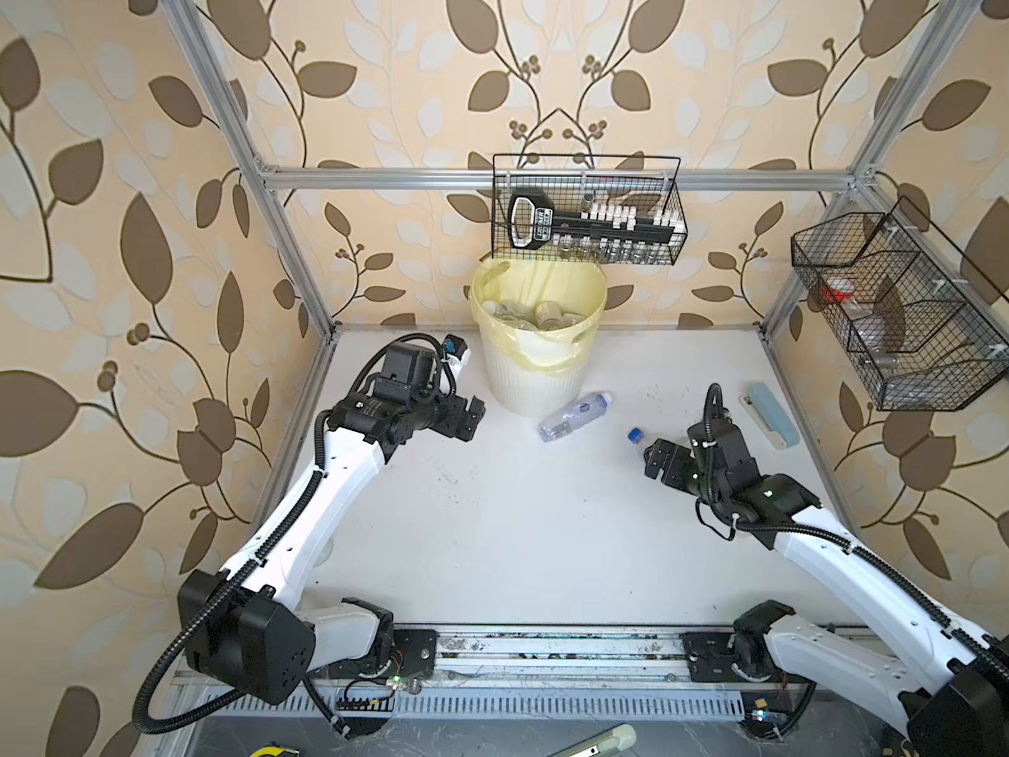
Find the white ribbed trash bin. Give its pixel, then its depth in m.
(532, 375), 0.895 m
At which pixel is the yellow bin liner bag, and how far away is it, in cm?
(543, 316), 98.7 cm
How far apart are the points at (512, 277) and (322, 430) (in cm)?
60.3
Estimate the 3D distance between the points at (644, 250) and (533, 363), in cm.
30.1
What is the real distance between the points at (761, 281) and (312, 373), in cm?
115.4
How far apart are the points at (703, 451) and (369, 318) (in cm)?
93.8
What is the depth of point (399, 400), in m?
0.588
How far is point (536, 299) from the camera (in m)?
1.063
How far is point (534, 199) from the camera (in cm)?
81.6
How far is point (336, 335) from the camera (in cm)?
124.4
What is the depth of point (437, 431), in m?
0.707
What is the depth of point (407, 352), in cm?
58.3
